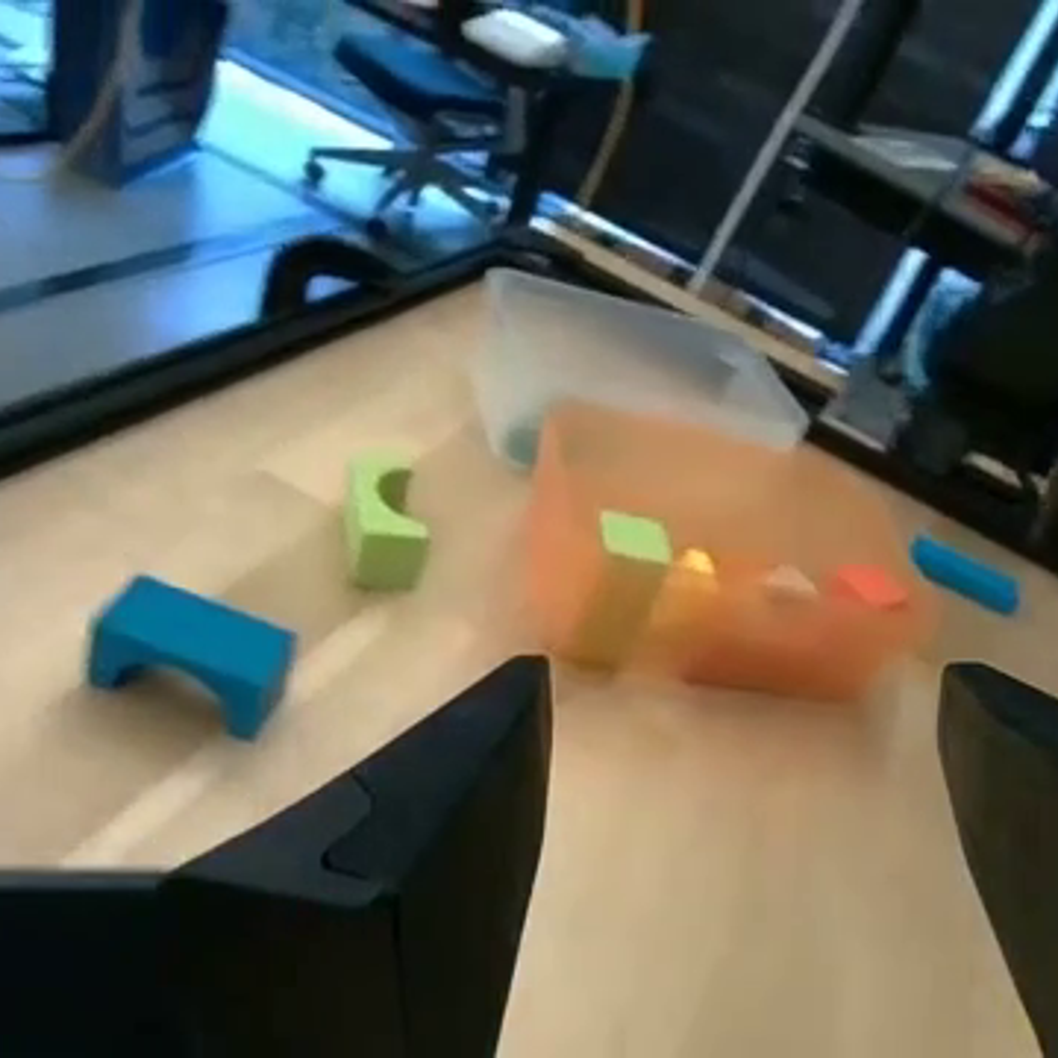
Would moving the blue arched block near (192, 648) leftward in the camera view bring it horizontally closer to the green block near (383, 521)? no
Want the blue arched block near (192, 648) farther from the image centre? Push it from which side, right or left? right
